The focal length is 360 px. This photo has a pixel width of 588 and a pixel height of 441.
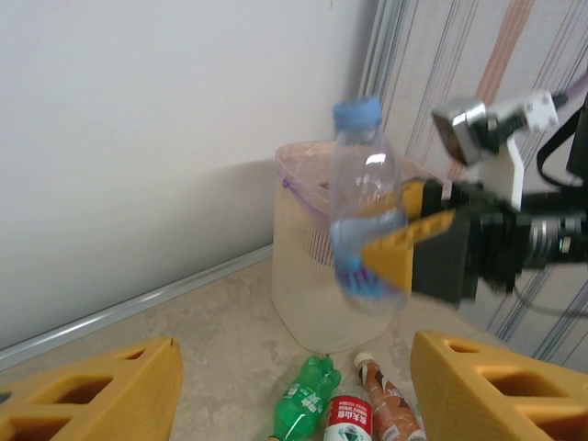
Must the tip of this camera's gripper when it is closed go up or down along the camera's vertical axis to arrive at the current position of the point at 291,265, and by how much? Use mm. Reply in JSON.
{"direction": "down", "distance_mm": 40}

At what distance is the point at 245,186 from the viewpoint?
818 mm

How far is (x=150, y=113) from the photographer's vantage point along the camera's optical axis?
59.5 cm

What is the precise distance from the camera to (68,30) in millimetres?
471

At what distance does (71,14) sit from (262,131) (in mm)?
391

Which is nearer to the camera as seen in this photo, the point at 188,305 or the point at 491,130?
the point at 491,130

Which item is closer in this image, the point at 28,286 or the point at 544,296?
the point at 28,286

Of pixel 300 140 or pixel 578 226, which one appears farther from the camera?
pixel 300 140

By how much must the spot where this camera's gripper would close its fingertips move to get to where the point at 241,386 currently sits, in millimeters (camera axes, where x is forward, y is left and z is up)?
(456, 77, -225)

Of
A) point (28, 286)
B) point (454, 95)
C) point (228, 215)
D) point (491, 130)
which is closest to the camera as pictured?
point (491, 130)

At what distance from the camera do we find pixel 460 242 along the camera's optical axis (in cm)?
22.0

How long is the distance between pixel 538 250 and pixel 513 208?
40 mm

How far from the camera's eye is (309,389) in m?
0.495

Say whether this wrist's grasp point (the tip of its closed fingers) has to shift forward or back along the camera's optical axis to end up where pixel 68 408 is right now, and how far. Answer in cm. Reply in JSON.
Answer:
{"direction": "back", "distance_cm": 3.4}

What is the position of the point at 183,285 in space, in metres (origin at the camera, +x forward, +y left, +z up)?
(0.722, 0.216, -0.135)

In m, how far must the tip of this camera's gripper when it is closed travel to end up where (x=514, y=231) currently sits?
0.188

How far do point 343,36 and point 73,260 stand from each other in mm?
717

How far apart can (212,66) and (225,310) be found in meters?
0.446

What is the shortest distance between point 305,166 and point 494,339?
0.508 m

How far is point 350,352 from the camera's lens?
63.2 centimetres

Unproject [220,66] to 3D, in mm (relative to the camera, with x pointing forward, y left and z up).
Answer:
(639, 126, 271)

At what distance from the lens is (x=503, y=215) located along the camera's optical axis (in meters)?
0.224

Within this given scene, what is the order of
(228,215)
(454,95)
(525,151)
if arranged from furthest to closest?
(228,215), (454,95), (525,151)

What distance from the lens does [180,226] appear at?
747mm

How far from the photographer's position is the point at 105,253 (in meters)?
0.660

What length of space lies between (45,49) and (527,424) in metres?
0.600

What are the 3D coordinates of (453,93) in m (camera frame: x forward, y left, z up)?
(0.721, -0.331, 0.253)
